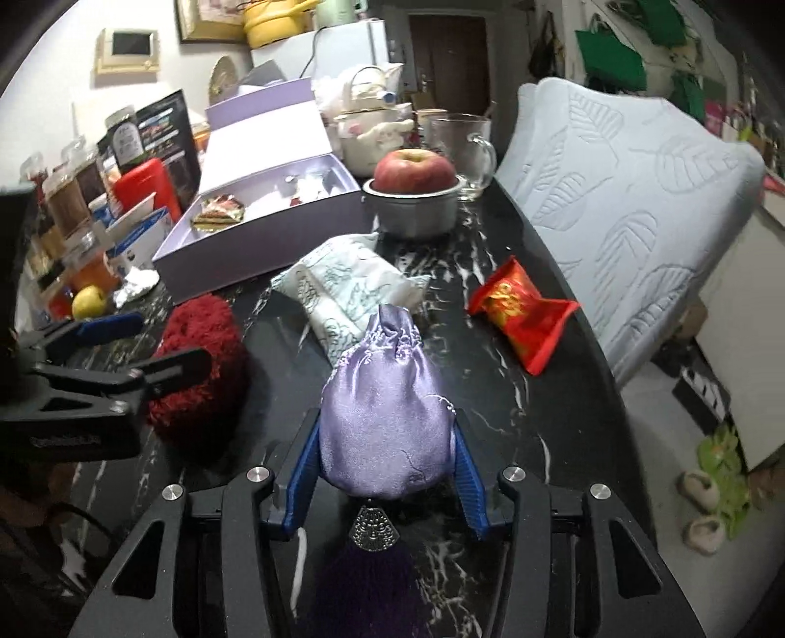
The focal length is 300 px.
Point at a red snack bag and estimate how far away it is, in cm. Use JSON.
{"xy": [533, 322], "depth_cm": 16.8}
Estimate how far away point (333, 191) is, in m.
0.384
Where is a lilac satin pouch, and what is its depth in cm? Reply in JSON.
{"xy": [385, 421], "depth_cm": 9.8}
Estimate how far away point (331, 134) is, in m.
0.445
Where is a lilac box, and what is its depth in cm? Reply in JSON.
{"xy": [268, 136], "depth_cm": 42.3}
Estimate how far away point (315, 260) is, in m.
0.192
